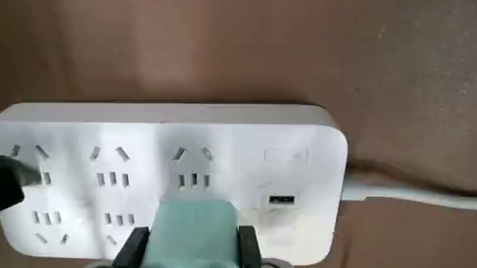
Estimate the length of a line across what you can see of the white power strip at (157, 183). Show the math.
Physical size ≈ 15.0 cm
Endpoints: (41, 182), (342, 185)
Size in pixels = √((342 − 41)² + (185 − 182)²) = 301 px
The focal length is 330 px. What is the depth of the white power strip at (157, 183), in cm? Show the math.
Distance from the camera = focal length × physical size ÷ size in pixels = 330 × 15.0 ÷ 301 = 16.4 cm
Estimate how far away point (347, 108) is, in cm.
17.2
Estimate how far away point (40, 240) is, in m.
0.18
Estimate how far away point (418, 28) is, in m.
0.15
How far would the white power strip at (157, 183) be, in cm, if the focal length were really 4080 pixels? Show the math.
Distance from the camera = focal length × physical size ÷ size in pixels = 4080 × 15.0 ÷ 301 = 203.3 cm
